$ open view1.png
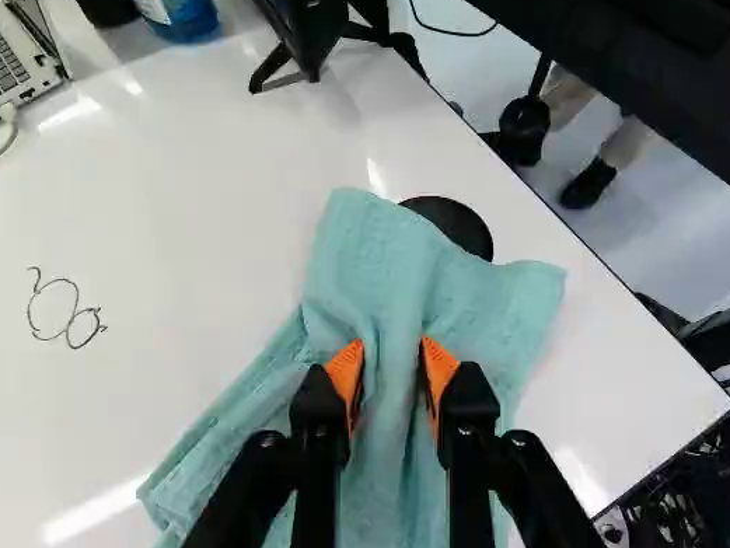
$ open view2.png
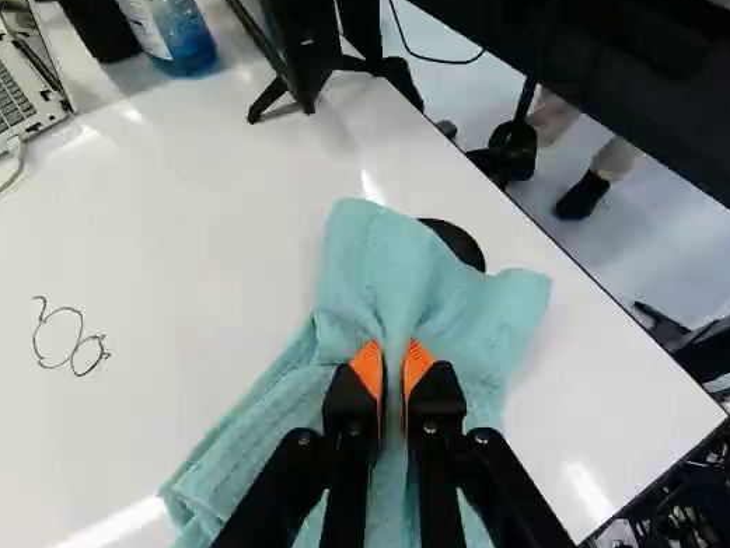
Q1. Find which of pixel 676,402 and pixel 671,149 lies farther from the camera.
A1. pixel 671,149

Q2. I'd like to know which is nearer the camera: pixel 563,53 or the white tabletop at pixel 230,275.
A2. the white tabletop at pixel 230,275

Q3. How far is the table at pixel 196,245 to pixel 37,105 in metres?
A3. approx. 0.299 m

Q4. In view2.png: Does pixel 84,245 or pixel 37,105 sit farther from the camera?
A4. pixel 37,105

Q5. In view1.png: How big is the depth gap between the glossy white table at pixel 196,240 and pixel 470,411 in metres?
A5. approx. 0.143 m

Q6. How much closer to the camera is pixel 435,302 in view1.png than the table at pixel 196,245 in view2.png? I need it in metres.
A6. 0.087 m

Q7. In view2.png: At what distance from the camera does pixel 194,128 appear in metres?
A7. approx. 0.367 m

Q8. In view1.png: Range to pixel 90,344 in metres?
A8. approx. 0.232 m

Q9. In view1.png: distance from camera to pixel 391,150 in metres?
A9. approx. 0.296 m

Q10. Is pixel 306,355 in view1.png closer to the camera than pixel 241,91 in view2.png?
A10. yes

